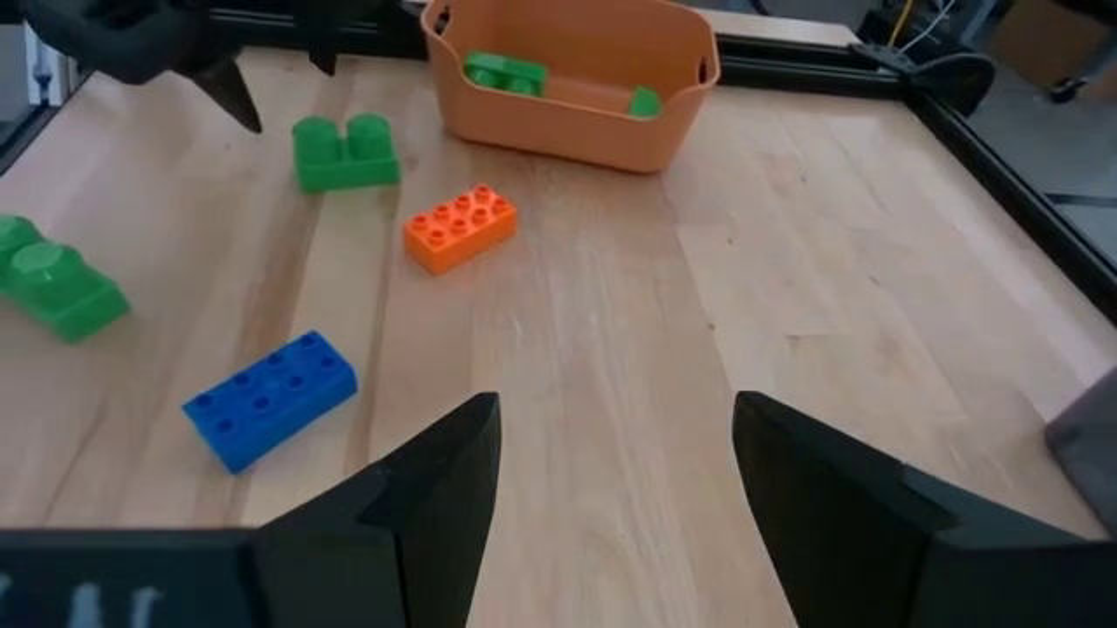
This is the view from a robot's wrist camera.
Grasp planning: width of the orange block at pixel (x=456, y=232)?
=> Somewhere near 36 mm.
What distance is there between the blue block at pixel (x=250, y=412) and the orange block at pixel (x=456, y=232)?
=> I'd say 145 mm.
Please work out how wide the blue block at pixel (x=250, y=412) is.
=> Looks like 35 mm.
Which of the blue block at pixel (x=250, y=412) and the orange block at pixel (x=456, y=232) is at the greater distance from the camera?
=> That's the orange block.
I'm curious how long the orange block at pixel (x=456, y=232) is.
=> Roughly 67 mm.
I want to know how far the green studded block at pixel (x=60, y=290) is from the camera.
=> Depth: 257 mm.
